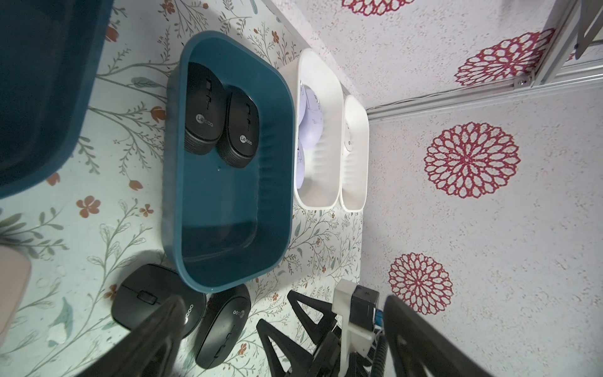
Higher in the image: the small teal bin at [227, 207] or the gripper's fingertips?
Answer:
The small teal bin at [227, 207] is higher in the image.
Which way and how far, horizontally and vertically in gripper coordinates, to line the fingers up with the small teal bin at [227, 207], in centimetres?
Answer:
The in-plane displacement from the gripper axis to the small teal bin at [227, 207] amounts to 8.2 cm left and 6.6 cm down.
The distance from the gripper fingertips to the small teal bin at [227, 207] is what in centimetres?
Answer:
About 21.2 cm from the small teal bin at [227, 207].
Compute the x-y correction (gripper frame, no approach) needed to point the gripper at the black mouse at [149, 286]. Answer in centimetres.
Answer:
To line the gripper up with the black mouse at [149, 286] in its own frame, it should move 13.4 cm left and 8.5 cm down.
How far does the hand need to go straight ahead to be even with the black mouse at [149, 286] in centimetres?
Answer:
Close to 8.0 cm.
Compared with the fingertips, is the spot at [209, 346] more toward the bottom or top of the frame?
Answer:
The spot at [209, 346] is nearer the bottom of the frame than the fingertips.
